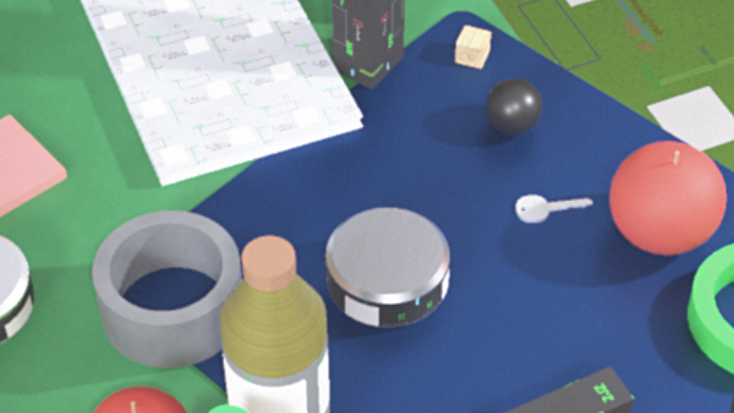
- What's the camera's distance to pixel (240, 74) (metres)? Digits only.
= 1.28
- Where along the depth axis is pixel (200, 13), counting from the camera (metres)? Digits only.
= 1.32
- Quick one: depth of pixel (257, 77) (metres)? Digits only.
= 1.28
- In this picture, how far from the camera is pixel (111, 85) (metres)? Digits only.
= 1.29
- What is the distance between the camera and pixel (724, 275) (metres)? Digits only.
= 1.14
